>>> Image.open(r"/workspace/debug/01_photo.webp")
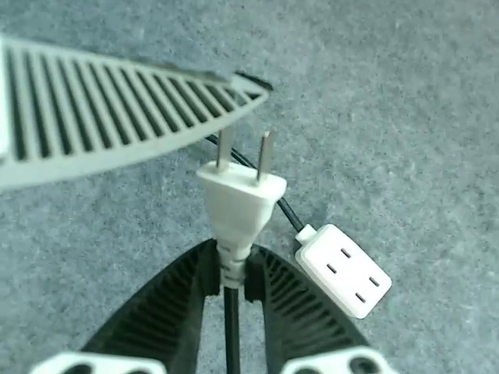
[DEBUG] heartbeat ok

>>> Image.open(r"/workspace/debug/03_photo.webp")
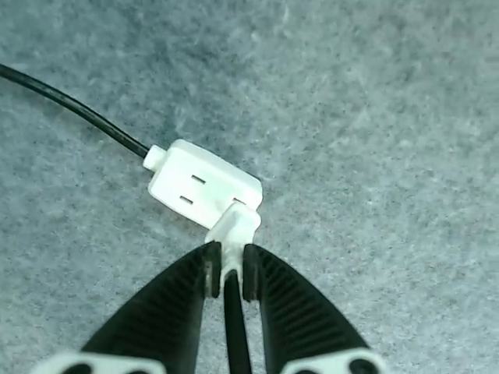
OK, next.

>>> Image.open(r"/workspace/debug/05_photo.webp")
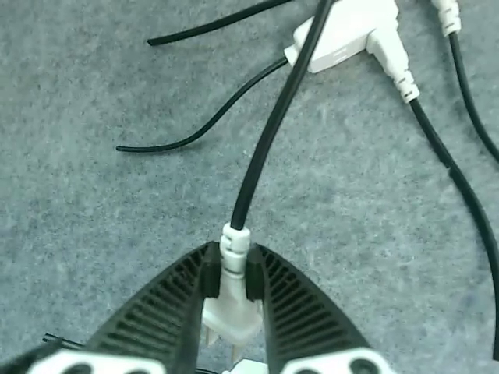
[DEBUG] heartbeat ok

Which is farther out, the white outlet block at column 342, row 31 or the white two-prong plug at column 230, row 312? The white outlet block
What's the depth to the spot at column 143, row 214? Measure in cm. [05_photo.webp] Approx. 22.5 cm
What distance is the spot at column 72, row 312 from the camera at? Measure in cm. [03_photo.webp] Approx. 21.0 cm
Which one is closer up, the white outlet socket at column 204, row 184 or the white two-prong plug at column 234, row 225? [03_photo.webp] The white two-prong plug
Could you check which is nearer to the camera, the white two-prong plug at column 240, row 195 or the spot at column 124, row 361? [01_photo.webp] The spot at column 124, row 361
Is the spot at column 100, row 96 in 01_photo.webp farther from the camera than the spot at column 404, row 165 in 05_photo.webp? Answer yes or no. No
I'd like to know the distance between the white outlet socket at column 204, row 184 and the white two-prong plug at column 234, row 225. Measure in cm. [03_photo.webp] Approx. 3.1 cm
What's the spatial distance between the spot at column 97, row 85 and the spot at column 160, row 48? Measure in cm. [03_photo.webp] Approx. 3.5 cm
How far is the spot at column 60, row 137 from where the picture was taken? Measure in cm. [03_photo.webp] Approx. 17.3 cm
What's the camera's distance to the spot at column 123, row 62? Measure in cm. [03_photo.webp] Approx. 16.0 cm
